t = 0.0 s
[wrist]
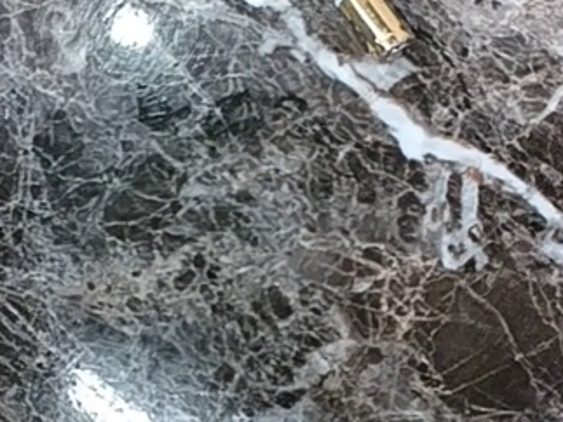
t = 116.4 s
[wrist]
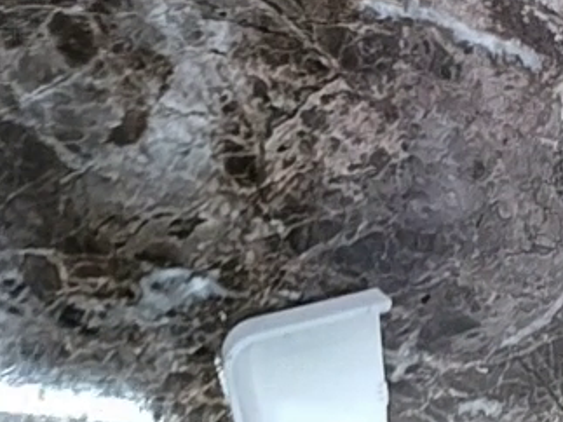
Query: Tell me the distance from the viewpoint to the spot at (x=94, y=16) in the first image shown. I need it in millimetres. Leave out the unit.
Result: 140
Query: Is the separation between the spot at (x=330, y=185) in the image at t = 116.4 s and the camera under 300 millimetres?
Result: Yes.
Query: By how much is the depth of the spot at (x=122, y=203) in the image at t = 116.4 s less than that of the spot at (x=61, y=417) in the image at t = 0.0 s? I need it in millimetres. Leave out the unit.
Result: 29
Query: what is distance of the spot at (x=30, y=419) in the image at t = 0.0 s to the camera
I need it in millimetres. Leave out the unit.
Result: 143
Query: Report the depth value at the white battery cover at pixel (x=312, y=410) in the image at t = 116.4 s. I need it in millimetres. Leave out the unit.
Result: 128
